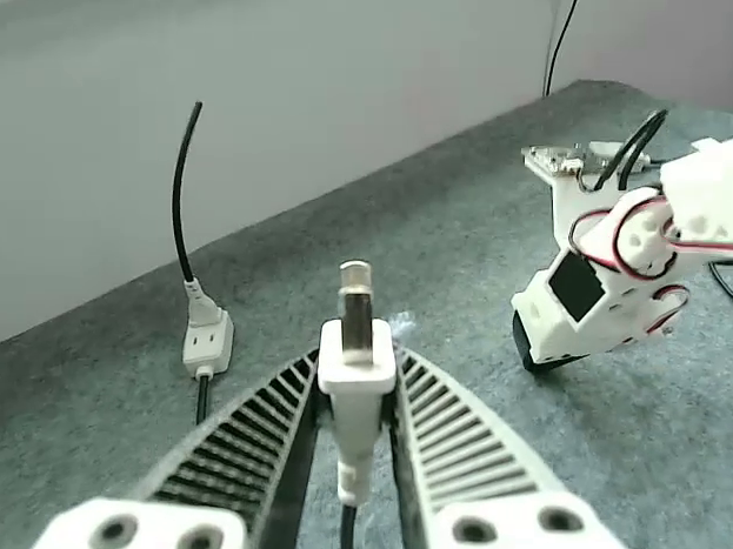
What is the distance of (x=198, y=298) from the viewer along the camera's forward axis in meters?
0.38

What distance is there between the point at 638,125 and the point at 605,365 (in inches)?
15.03

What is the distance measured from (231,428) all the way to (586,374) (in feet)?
0.95

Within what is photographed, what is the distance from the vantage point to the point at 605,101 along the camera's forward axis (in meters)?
0.67

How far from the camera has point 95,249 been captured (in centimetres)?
45.7

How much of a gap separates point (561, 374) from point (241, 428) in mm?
282

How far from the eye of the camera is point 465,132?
2.135 feet

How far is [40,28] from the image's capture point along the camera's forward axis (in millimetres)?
366

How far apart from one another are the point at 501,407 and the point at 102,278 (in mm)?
358

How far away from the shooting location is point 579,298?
0.25 metres

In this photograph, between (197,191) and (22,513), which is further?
(197,191)

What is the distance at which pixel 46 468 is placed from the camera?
1.087 ft

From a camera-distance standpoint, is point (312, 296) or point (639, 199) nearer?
point (639, 199)

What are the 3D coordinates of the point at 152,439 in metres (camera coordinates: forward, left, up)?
(0.338, 0.136, -0.105)

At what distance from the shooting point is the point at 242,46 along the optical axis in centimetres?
45.3

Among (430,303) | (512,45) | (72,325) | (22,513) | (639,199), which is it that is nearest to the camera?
(639,199)

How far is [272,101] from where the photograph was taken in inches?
19.28

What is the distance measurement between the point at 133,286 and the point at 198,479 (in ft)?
1.44

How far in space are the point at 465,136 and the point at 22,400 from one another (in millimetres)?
515

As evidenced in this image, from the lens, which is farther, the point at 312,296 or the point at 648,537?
the point at 312,296

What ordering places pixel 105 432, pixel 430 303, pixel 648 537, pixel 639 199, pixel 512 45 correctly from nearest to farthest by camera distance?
pixel 639 199 → pixel 648 537 → pixel 105 432 → pixel 430 303 → pixel 512 45

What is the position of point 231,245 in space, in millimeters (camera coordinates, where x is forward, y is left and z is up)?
(514, 131, 28)

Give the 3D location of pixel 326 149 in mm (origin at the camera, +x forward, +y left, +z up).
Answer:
(548, 41, 129)
